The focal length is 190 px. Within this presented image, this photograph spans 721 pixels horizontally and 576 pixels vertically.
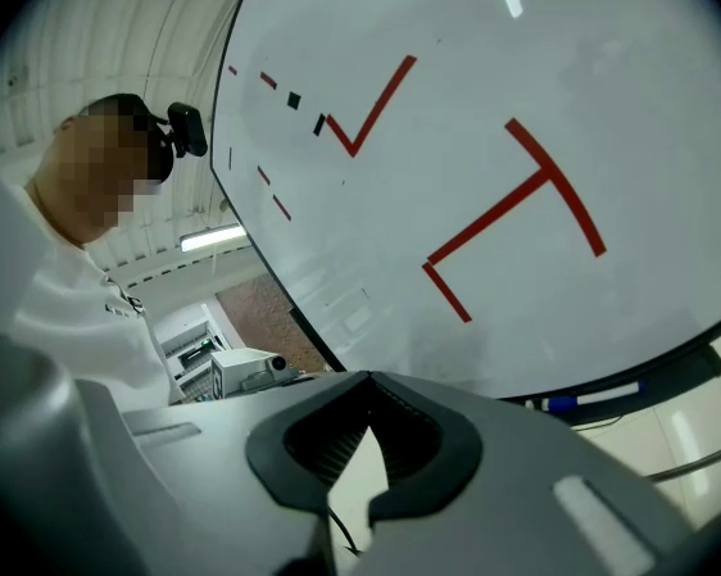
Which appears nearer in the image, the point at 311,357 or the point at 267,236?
the point at 267,236

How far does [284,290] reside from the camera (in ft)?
1.572

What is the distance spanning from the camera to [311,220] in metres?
0.283

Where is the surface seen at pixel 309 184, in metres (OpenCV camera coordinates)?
(-0.073, -0.145, 0.247)

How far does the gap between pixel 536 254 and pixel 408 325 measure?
0.571 feet

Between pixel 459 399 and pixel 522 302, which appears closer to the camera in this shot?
pixel 459 399

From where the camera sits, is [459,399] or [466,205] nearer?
[459,399]

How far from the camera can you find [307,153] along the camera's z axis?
22.3cm

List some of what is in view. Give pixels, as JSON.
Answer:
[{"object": "marker", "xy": [595, 394]}]

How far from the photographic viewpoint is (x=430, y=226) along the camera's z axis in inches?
6.79

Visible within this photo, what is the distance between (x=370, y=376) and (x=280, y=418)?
0.197 ft

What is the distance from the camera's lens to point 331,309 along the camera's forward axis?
369mm

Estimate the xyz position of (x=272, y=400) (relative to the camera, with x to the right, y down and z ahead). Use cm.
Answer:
(-3.5, 4.5, 6.9)

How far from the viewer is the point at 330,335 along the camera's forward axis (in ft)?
1.395

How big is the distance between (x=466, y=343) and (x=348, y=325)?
8.20 inches

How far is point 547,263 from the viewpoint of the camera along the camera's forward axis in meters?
0.118

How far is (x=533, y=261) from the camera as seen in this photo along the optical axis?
4.92 inches

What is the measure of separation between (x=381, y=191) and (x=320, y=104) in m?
0.138
